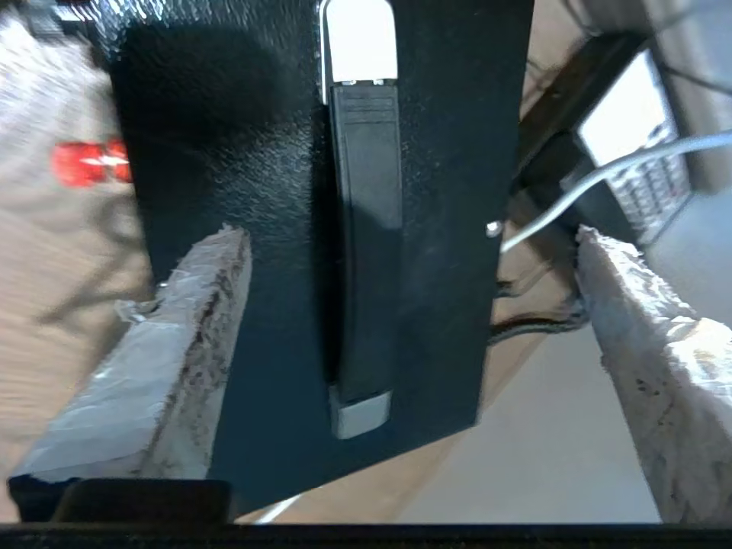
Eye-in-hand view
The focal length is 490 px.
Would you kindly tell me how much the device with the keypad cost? The photo can't show its price.
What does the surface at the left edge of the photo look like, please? Light brown, like wood grain.
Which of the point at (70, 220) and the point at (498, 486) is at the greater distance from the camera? point at (498, 486)
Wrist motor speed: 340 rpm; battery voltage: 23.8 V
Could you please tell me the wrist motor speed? 340 rpm
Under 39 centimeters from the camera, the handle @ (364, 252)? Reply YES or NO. YES.
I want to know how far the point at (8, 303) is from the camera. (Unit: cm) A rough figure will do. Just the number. 30
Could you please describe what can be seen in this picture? A dark, flat-topped object with a long black strap-style handle with silvery ends fills the middle of the view, between two gripper fingers covered in pale, worn wrapping. A small shiny red item is off to the left, and a blurry device with a keypad and a pale cable are at the upper right.
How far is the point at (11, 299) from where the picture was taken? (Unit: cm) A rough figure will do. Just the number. 30
